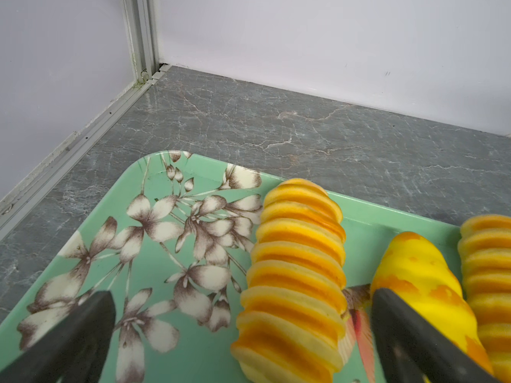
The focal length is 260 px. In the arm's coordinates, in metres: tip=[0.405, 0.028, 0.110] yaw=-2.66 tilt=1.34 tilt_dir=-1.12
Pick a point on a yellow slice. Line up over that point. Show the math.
Yellow slice: pixel (489, 259)
Spot straight below the gripper: (220, 379)
Gap right in the image ≈ 0.189 m
Gap up in the image ≈ 0.057 m
Image right, in the arm's axes = (cos(yaw), sin(yaw)) = (cos(-2.66), sin(-2.66)) = (-0.886, -0.463)
Image up, in the arm's axes = (-sin(yaw), cos(yaw)) = (0.463, -0.886)
Move = gap right · image right + gap up · image up = 0.189 · (-0.886, -0.463) + 0.057 · (0.463, -0.886) = (-0.141, -0.138) m
New position = tip + move = (0.405, 0.028) + (-0.141, -0.138) = (0.264, -0.110) m
Distance to move = √((-0.141)² + (-0.138)²) = 0.197 m
Lined up before the move (within 0.02 m)? 0.197 ≥ 0.02, so no
